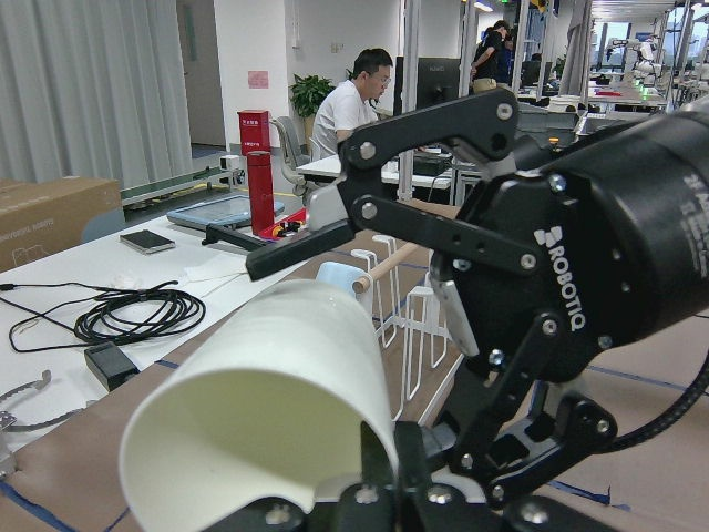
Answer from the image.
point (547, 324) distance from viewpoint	0.182 m.
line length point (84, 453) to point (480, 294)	0.512 m.
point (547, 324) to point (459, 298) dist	0.032 m.
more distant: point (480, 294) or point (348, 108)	Point (348, 108).
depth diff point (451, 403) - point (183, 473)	0.044 m.
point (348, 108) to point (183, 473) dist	2.691 m.
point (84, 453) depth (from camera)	0.533 m.
